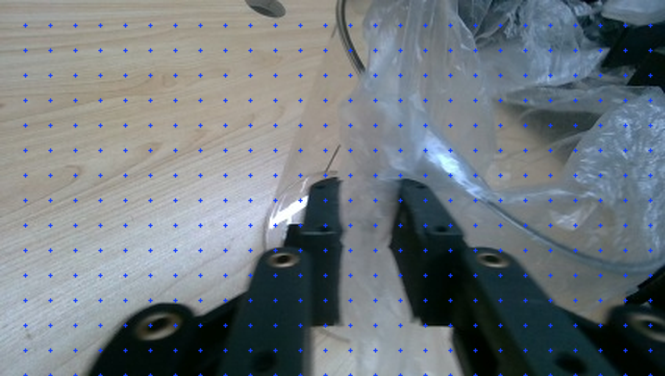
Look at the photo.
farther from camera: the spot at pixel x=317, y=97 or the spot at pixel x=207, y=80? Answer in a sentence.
Comparing the spot at pixel x=207, y=80 and the spot at pixel x=317, y=97, the more distant object is the spot at pixel x=317, y=97.
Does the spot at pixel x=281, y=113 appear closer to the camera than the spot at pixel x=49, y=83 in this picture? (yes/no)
no
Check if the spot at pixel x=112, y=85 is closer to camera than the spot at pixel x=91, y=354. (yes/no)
no
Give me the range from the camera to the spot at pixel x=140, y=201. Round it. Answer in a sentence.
The range from the camera to the spot at pixel x=140, y=201 is 22 centimetres.
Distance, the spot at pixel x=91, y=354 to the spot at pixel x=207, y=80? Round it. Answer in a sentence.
Measured in 3D, the distance from the spot at pixel x=91, y=354 to the spot at pixel x=207, y=80 is 22 centimetres.
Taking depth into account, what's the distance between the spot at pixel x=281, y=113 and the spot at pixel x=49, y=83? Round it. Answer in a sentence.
In the real scene, the spot at pixel x=281, y=113 and the spot at pixel x=49, y=83 are separated by 17 centimetres, point to point.
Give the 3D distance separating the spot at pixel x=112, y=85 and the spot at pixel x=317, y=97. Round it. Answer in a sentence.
The distance from the spot at pixel x=112, y=85 to the spot at pixel x=317, y=97 is 18 centimetres.
